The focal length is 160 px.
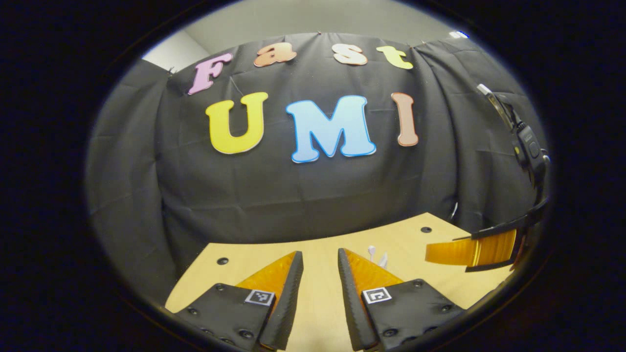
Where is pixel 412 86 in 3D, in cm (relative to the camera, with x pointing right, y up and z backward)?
(62.6, 65.6, -66.7)

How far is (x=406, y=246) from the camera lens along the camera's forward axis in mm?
456

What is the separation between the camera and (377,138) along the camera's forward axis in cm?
69.1

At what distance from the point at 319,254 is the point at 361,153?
53.3 cm

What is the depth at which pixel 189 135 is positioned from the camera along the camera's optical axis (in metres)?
0.62

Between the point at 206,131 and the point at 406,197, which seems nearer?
the point at 206,131

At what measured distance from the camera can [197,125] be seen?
0.62 meters

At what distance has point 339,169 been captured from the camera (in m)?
0.71

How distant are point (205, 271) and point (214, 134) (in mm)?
701

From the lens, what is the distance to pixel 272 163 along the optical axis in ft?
2.26

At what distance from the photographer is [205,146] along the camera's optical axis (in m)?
0.64

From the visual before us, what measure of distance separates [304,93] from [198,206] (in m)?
0.86

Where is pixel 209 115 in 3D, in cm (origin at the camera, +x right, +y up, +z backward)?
(-54.8, 37.7, -62.3)

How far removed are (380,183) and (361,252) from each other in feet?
1.34

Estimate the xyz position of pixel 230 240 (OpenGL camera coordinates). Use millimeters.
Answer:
(-455, -394, -704)

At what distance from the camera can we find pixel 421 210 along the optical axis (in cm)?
80.0

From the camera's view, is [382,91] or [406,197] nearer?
[382,91]

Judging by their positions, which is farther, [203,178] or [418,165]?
[418,165]

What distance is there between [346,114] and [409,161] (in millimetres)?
445

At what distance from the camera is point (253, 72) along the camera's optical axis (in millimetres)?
616

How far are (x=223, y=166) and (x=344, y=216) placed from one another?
654 millimetres
